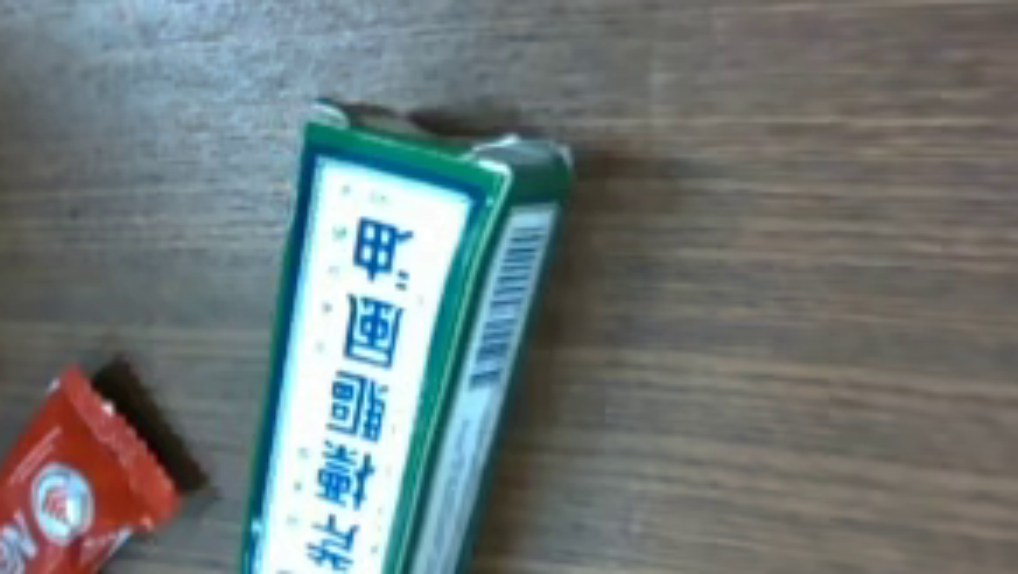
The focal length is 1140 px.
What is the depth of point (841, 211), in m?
0.15
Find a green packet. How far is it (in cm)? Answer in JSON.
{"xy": [425, 225], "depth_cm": 14.7}
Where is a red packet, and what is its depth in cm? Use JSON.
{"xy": [82, 495], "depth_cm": 21.0}
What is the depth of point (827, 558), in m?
0.16
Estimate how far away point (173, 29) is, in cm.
18.9
